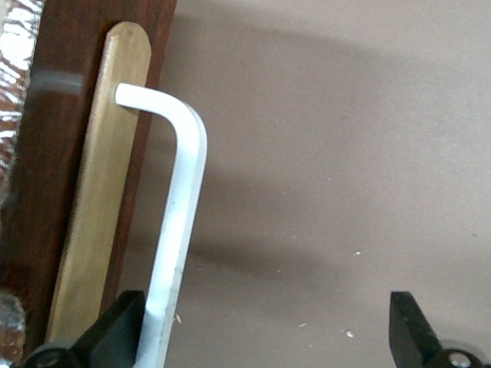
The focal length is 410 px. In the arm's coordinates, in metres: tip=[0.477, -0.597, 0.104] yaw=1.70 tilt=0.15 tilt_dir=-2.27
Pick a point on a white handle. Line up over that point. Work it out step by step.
White handle: pixel (133, 96)
Where the gripper would land: (297, 253)
Error right in the picture ~ -0.039 m
Error up in the picture ~ 0.083 m
Picture right, in the arm's axes = (cos(yaw), sin(yaw)) = (cos(1.70), sin(1.70)) = (-0.129, 0.992)
Picture up, in the arm's axes = (-sin(yaw), cos(yaw)) = (-0.992, -0.129)
Move = error right * picture right + error up * picture up = -0.039 * (-0.129, 0.992) + 0.083 * (-0.992, -0.129) = (-0.077, -0.049) m
Goal = tip + move = (0.477, -0.597) + (-0.077, -0.049) = (0.400, -0.646) m
Distance to move = sqrt((-0.077)**2 + (-0.049)**2) = 0.091 m
Lined up already (within 0.02 m)? 0.091 >= 0.02, so no
